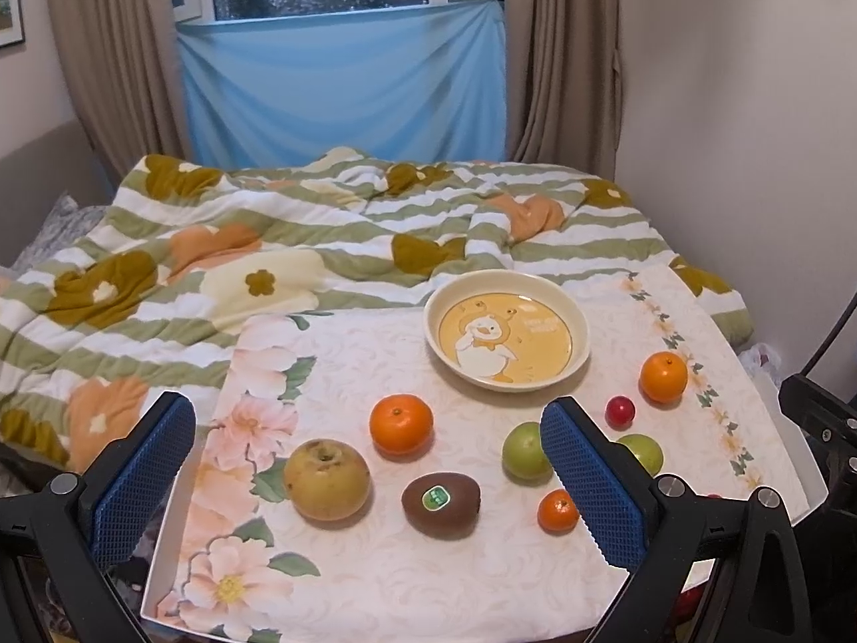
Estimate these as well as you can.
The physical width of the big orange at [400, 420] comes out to 58 millimetres.
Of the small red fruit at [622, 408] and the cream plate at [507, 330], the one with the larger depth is the cream plate.
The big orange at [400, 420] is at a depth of 349 millimetres.
